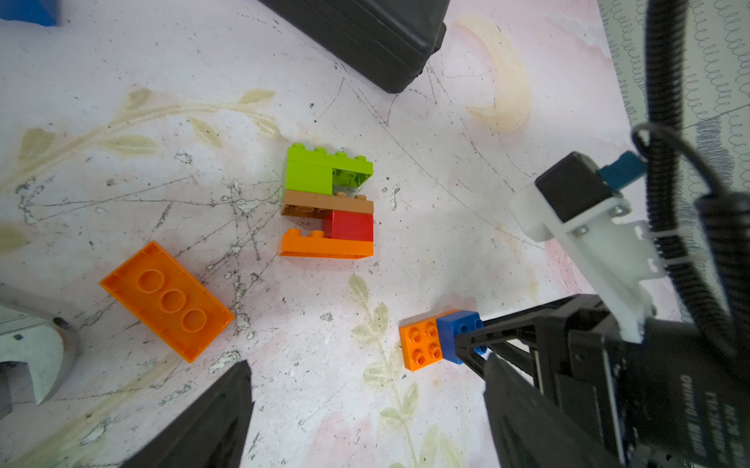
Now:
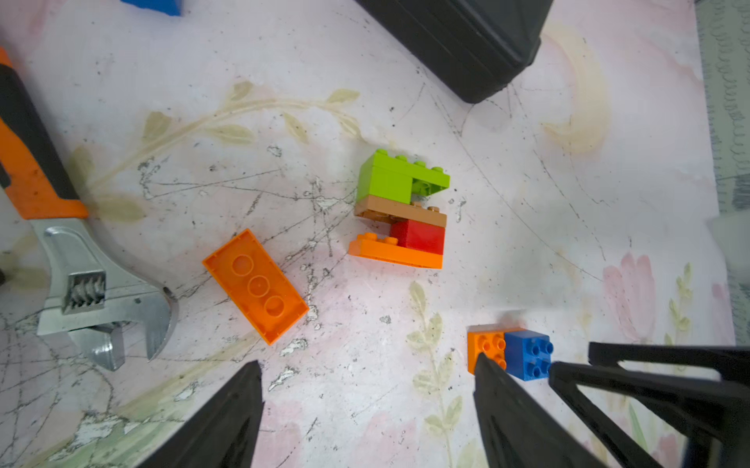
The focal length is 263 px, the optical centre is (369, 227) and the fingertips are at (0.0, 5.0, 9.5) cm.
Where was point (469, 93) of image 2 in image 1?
[389, 83]
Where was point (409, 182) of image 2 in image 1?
[330, 173]
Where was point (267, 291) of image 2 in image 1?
[183, 305]
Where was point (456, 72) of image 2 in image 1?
[371, 63]
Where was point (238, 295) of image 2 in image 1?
[149, 314]
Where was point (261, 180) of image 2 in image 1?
[171, 189]
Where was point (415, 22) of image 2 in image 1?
[321, 17]
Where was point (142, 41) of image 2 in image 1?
[13, 55]
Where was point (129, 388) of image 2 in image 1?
[21, 439]
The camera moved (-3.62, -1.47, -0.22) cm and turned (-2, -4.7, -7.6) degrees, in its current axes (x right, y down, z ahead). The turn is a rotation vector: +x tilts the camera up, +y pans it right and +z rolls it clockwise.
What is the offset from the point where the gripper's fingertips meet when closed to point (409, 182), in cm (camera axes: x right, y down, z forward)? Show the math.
Match in image 1: (330, 173)
Lens distortion: small
With the camera's turn undone = (330, 173) rotated by (2, 4.7, 7.6) degrees = (360, 161)
Parallax in x = 360 - 409 = -49 px
Pixels from centre = 360 - 369 = -9 px
Depth = (focal length * move right - pixels from centre * move ahead) / parallax = (263 * (-3.62) - (-9) * (-0.22)) / (-49) = (-952.06 - 1.98) / (-49) = -954.04 / (-49) = 19.5 cm
Right of the camera = (x - centre x) * depth / focal length = (409 - 369) * 19.5 / 263 = 3.0 cm
Down from the camera = (y - centre y) * depth / focal length = (182 - 227) * 19.5 / 263 = -3.3 cm
From the fingertips = (right, down, depth) - fingertips = (3.0, -3.3, 19.5) - (0.0, 5.0, 9.5) = (3.0, -8.3, 10.0) cm
Would the fingertips close on that exact spot? no
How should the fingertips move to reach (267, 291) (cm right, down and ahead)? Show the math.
Match in image 1: (183, 305)
Lens distortion: small
With the camera's turn undone = (183, 305) rotated by (2, 4.7, 7.6) degrees = (208, 269)
Parallax in x = 208 - 267 = -59 px
Pixels from centre = 208 - 369 = -161 px
Depth = (focal length * move right - pixels from centre * move ahead) / parallax = (263 * (-3.62) - (-161) * (-0.22)) / (-59) = (-952.06 - 35.42) / (-59) = -987.48 / (-59) = 16.7 cm
Right of the camera: about -6.4 cm
Down from the camera: about 3.8 cm
From the fingertips = (right, down, depth) - fingertips = (-6.4, 3.8, 16.7) - (0.0, 5.0, 9.5) = (-6.4, -1.2, 7.2) cm
Would the fingertips close on that exact spot? no
